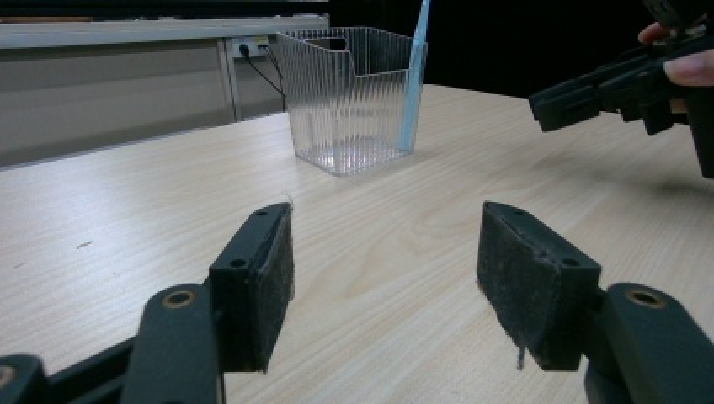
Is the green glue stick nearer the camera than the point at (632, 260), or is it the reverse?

green glue stick not visible

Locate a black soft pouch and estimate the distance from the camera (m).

no black soft pouch in view

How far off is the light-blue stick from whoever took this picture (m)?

0.324 m

